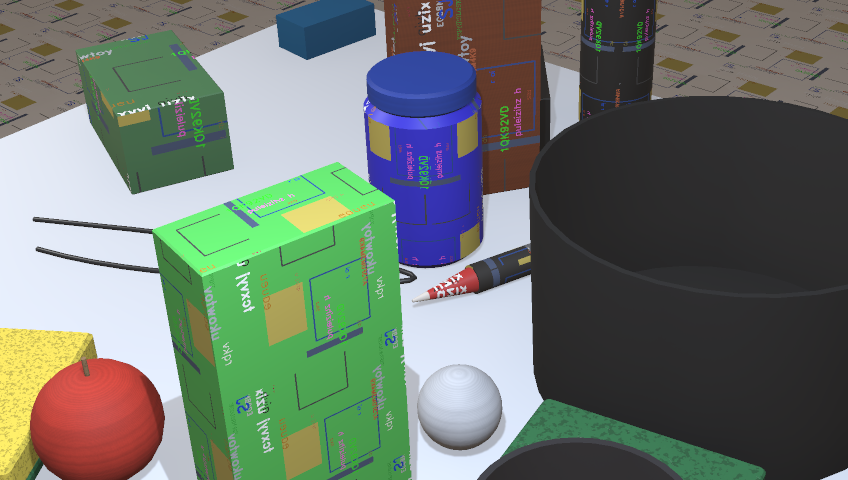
How far do you reckon the marker at (484, 275) is from the ball at (459, 407) (inches)? Number only. 5.8
Distance, the spot at (618, 187) to the block at (325, 26) (inches)? Number only. 16.3
How much farther from the camera is the spot at (97, 50) than the marker at (484, 275) (inches)? Number only. 7.5
Is the block at (325, 26) farther from the camera than the box at (155, 111), or is it the other way around? block
Okay, the spot at (646, 227) versus the ball at (459, 407): which one's closer to the camera? ball at (459, 407)
How much is the distance from the spot at (646, 227) to the box at (155, 111) (inches)? Number only. 13.4
